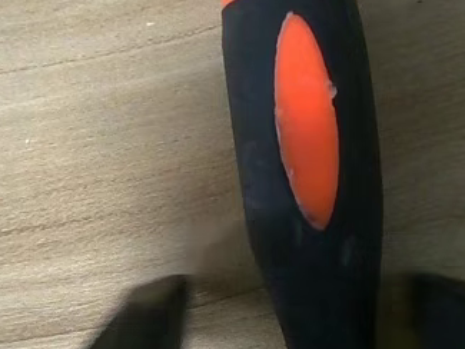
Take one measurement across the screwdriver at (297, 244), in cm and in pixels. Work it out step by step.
Real size: about 2.2 cm
Endpoints: (251, 250), (381, 235)
Size in the image = sqrt((381 - 251)^2 + (250 - 235)^2) = 131 px
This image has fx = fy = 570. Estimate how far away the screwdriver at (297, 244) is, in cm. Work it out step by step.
Distance from the camera = focal length * real size / size in the image = 570 * 2.2 / 131 = 9.6 cm
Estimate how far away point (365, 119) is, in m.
0.093
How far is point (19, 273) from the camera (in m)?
0.121
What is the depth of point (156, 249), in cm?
11.6
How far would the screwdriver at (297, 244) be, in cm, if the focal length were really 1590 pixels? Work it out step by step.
Distance from the camera = focal length * real size / size in the image = 1590 * 2.2 / 131 = 26.7 cm
